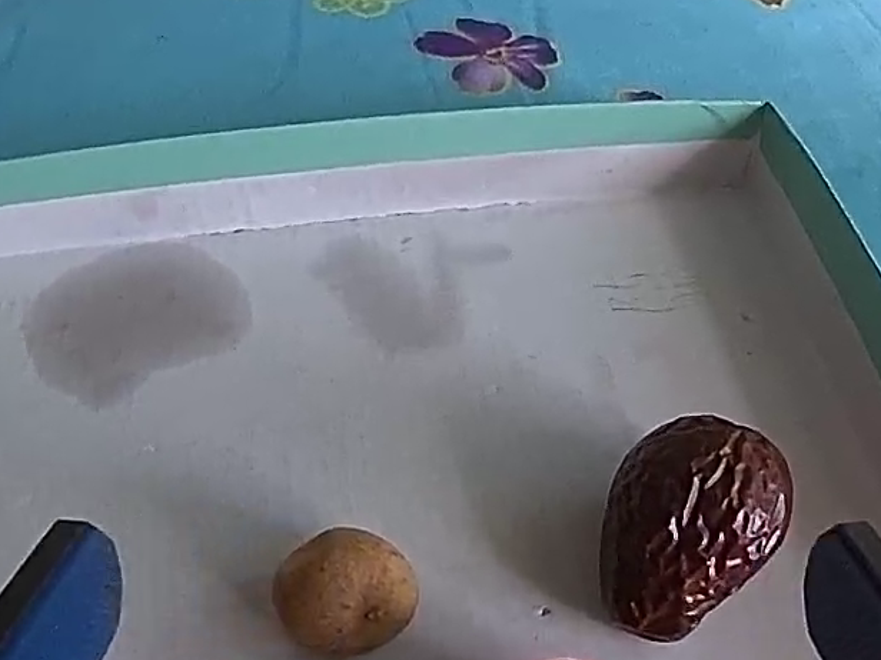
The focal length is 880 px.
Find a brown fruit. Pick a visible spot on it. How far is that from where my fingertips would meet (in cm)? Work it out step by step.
Where the fingertips would meet: at (463, 528), depth ≈ 12.9 cm
Brown fruit: at (702, 493), depth ≈ 15.3 cm
Ahead = object depth - fingertip depth = 15.3 - 12.9 = 2.4 cm
Right of the fingertips ≈ 4.4 cm
Down from the fingertips ≈ 0.1 cm
Straight-line distance = sqrt(ahead^2 + right^2 + down^2) = sqrt(2.4^2 + 4.4^2 + 0.1^2) = 5.0 cm
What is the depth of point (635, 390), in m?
0.203
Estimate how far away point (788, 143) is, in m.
0.224
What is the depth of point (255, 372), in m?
0.204
